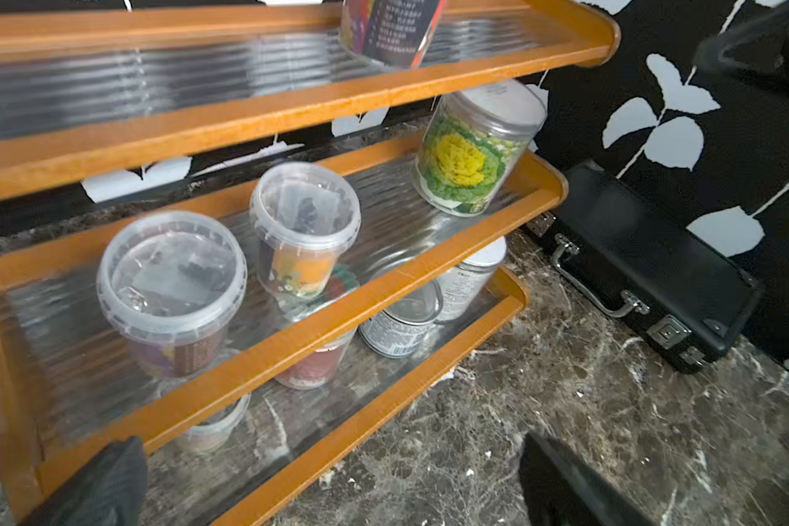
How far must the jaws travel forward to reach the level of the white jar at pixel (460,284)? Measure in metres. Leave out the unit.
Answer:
0.289
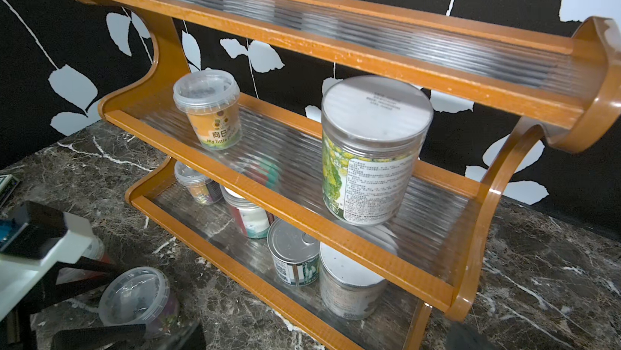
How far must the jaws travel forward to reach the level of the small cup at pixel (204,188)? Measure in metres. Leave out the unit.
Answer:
0.299
